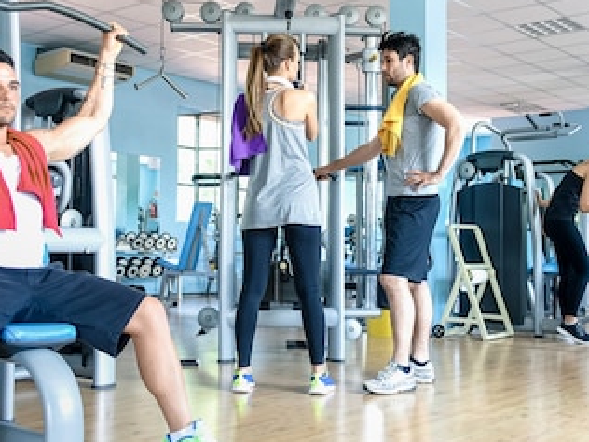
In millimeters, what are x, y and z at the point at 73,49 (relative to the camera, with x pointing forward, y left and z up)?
(8975, 2390, 1859)

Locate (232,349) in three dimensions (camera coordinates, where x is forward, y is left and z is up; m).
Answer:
(4.01, 0.30, -0.62)

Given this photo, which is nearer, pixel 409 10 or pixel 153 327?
pixel 153 327

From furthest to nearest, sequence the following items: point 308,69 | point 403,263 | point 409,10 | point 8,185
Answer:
point 308,69, point 409,10, point 403,263, point 8,185

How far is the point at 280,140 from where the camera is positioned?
3.20m

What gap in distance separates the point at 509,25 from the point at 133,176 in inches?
188

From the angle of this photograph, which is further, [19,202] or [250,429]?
[250,429]

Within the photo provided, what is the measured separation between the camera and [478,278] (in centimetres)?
554

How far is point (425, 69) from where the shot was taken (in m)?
5.93

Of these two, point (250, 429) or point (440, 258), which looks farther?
point (440, 258)

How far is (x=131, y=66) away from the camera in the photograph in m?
8.82

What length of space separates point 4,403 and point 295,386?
131cm

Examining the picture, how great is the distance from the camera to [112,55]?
2.15 metres

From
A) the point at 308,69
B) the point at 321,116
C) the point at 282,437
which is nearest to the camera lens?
the point at 282,437

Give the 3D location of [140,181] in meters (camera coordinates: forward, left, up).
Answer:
(10.26, 1.89, 0.49)

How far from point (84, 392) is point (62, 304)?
140 centimetres

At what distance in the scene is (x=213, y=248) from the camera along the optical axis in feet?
32.9

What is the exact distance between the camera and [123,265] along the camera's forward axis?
7388 mm

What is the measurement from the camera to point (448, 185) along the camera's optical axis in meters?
6.53

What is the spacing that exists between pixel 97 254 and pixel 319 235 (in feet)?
2.74

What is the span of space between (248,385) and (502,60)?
704 cm

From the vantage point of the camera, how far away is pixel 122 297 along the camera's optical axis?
192 cm

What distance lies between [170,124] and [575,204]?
643 centimetres
